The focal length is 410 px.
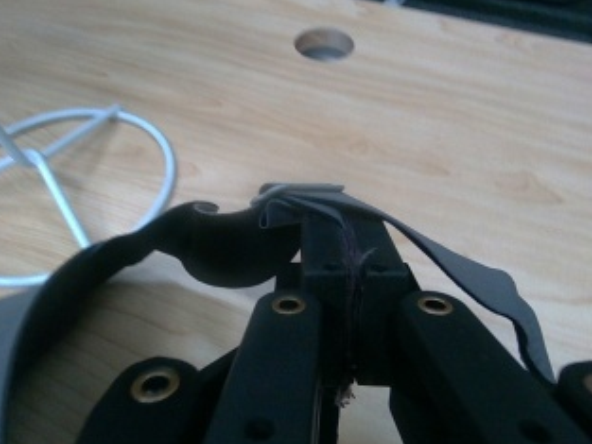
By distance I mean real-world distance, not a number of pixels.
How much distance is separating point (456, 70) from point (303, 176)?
6.51 inches

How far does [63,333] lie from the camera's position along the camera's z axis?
0.644ft

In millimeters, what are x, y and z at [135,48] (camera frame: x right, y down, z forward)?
(-132, -143, 337)

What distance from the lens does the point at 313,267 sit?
3.30 inches

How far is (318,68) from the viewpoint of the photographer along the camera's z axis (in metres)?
0.321

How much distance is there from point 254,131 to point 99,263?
0.133 meters

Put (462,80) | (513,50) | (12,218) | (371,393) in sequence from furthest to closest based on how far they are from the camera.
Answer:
(513,50) → (462,80) → (12,218) → (371,393)

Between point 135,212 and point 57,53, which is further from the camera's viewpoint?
point 57,53

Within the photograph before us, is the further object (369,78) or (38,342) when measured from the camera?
(369,78)

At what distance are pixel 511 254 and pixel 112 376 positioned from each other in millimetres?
211

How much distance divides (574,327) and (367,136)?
160 millimetres

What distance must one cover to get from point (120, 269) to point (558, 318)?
22.3 cm

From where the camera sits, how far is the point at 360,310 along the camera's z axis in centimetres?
8.1

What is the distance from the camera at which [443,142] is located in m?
0.274

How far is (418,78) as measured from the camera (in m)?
0.315

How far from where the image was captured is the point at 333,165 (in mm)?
261

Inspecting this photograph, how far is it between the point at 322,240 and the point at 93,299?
158 millimetres

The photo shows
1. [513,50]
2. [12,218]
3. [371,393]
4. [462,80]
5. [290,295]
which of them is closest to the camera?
[290,295]

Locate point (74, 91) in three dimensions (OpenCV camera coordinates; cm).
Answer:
(-16.4, -9.7, 30.4)

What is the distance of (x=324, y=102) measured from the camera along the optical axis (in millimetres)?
298

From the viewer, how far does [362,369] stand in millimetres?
82

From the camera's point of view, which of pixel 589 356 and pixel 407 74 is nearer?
pixel 589 356

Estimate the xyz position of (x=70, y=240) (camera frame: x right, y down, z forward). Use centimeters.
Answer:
(-12.4, 1.0, 22.6)
